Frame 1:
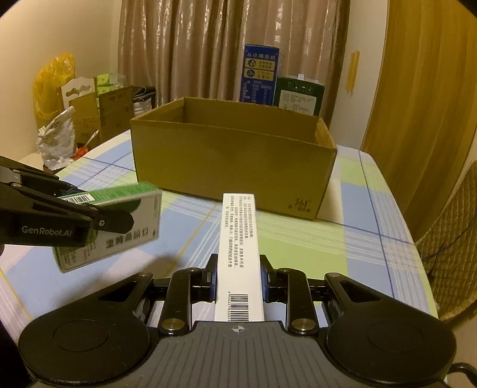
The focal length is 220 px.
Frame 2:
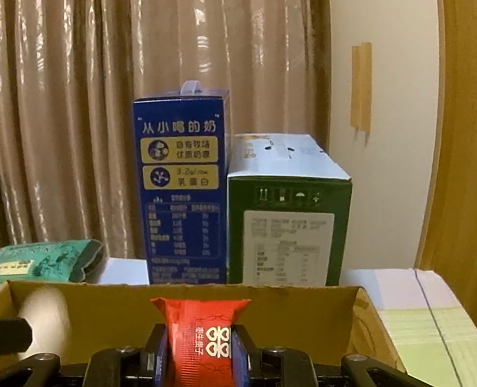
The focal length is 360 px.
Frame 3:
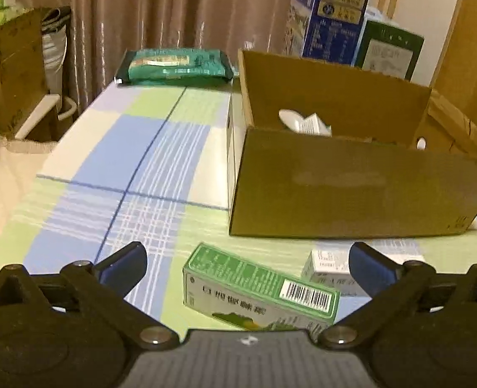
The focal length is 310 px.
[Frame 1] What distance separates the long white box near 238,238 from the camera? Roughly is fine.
132 millimeters
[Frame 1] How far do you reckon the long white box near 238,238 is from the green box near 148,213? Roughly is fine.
104 millimeters
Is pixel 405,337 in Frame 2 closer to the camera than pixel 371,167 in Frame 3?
No
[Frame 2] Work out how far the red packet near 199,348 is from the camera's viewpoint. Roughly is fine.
120 millimeters
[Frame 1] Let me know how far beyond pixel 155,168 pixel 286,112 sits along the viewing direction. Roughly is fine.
87 millimeters
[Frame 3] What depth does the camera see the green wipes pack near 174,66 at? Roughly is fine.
529 millimeters
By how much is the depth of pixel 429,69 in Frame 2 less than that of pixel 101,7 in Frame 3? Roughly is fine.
675 millimeters
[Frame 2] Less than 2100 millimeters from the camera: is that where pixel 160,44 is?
Yes
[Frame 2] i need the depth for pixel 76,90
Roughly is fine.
1278 millimeters
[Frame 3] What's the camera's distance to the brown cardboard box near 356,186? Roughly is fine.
275 millimeters
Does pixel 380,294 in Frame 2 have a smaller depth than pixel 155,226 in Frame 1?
No
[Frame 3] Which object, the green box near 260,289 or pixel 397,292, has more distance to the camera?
The green box near 260,289
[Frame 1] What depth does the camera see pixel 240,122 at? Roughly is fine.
491 millimeters
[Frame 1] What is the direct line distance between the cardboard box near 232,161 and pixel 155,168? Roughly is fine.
141 millimeters
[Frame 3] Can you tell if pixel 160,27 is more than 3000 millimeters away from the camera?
No
